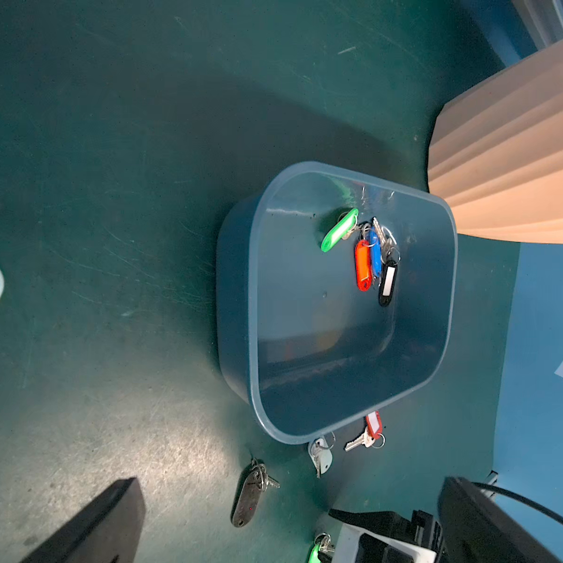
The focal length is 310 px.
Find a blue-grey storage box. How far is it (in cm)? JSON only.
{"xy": [323, 354], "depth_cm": 29.7}
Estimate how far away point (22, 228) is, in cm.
15.4
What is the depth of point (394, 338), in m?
0.356
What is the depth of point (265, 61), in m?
0.224
